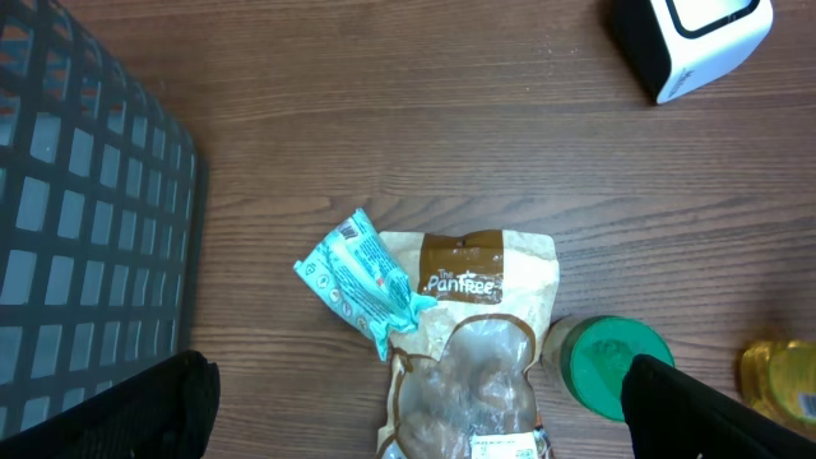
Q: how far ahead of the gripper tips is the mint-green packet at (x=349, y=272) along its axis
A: 216 mm
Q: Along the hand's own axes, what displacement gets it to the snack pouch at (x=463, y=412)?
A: right: 41 mm; down: 186 mm; forward: 147 mm
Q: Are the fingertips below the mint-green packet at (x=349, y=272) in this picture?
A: yes
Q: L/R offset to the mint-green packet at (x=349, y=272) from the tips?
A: left: 48 mm
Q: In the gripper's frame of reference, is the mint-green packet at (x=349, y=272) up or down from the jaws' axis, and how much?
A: down: 106 mm
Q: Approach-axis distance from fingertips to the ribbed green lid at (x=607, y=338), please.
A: 138 mm
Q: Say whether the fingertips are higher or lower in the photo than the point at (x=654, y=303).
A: lower
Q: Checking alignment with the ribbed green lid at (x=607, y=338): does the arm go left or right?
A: right
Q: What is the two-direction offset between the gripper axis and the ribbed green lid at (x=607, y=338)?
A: right: 129 mm; down: 108 mm
